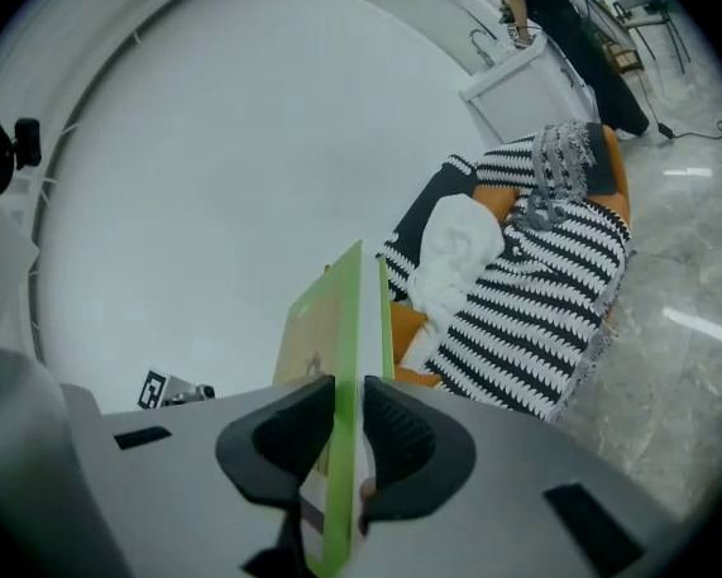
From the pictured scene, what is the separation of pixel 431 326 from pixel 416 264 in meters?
0.261

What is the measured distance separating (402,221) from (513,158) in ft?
1.720

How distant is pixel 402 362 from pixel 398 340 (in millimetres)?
81

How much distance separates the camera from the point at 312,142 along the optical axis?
0.646 m

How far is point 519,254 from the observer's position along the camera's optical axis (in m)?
0.514

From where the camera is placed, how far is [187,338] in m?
0.692

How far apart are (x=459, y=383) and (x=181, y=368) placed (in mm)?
1222

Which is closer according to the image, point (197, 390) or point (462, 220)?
point (197, 390)

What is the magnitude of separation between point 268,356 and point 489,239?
1.017 metres

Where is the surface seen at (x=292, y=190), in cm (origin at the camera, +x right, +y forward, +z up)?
(-27.0, 67.8, 39.3)

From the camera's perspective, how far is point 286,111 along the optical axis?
0.580m

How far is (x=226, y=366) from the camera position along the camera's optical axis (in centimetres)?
76.5

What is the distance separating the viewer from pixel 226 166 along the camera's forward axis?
580mm

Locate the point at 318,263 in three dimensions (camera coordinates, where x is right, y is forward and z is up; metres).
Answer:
(-0.178, 0.772, 0.104)

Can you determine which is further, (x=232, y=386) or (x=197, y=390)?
(x=232, y=386)

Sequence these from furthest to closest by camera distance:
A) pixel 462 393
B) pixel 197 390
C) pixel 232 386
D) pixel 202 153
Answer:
1. pixel 232 386
2. pixel 202 153
3. pixel 462 393
4. pixel 197 390

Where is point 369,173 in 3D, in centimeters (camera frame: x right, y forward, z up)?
(4.2, 73.7, 49.1)

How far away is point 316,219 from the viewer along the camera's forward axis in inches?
28.76

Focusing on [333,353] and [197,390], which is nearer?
[333,353]

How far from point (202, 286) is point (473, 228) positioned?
109.5 cm

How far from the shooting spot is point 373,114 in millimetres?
670

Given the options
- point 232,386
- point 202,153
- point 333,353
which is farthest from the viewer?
point 232,386

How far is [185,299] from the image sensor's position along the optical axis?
0.655 m
